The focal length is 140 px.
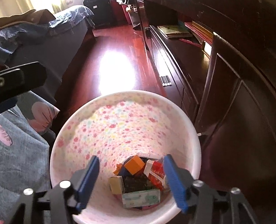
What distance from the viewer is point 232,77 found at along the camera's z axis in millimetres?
122

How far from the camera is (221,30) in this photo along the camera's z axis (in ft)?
0.371

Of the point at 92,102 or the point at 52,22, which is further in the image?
the point at 52,22

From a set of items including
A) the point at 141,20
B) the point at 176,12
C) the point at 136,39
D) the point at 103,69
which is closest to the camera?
the point at 176,12

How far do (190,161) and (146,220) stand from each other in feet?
0.321

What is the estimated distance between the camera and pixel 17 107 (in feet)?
0.882

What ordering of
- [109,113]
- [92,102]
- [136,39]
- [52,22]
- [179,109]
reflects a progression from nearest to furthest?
1. [179,109]
2. [92,102]
3. [109,113]
4. [52,22]
5. [136,39]

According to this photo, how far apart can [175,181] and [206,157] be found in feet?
0.693

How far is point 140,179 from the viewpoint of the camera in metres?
0.324

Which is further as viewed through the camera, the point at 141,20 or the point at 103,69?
the point at 103,69

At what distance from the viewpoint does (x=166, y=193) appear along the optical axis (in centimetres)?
29.7

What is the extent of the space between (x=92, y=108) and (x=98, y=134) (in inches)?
2.73

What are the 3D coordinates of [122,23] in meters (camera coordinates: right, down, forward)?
(-0.262, -1.587, 2.021)

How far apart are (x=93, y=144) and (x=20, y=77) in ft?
0.779

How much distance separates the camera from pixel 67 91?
0.980 metres

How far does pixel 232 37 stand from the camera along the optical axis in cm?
10.0

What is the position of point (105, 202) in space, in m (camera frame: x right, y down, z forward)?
(-0.070, 0.197, 0.242)

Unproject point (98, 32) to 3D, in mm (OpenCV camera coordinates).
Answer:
(-625, -1321, 1889)

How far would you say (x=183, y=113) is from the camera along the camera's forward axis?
183mm

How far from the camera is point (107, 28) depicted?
195.2 centimetres

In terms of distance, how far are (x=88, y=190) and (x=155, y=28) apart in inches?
28.50

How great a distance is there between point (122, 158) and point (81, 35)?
4.807 feet

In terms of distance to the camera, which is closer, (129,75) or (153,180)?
(153,180)
